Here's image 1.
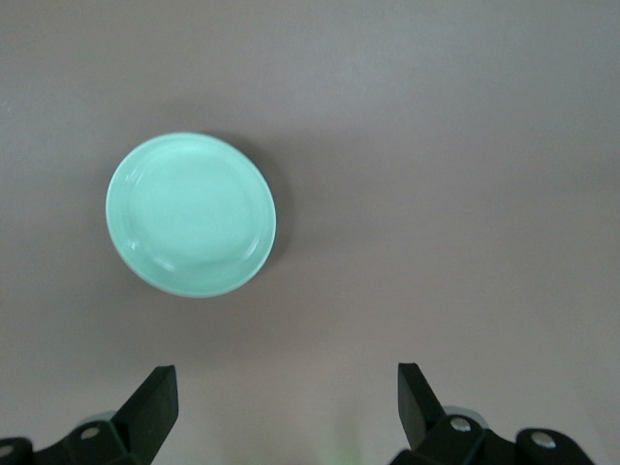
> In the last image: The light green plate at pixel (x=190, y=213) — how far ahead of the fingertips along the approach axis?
30.2 centimetres
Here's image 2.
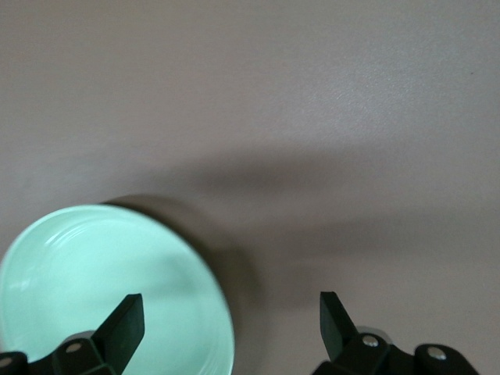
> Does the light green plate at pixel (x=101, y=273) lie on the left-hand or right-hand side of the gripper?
left
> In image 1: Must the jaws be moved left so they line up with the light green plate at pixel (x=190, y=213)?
yes
